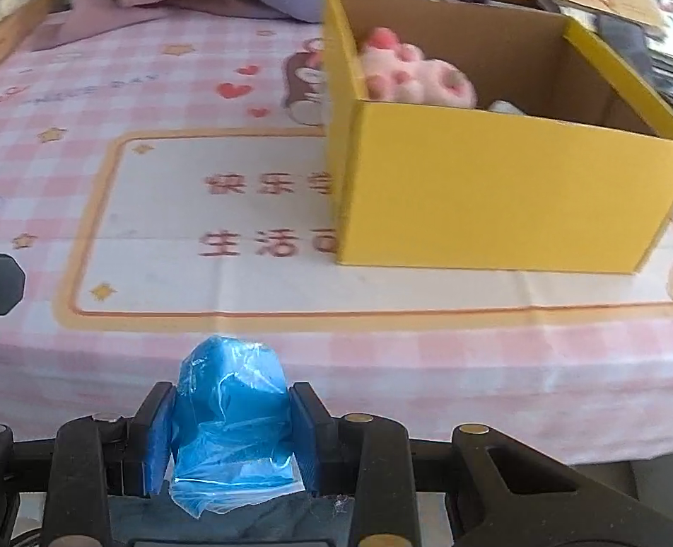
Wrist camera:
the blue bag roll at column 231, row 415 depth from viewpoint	12.6 centimeters
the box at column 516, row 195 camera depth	30.3 centimeters
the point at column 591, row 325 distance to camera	33.2 centimeters
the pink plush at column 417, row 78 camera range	40.5 centimeters
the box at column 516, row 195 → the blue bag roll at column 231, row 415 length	23.7 centimeters
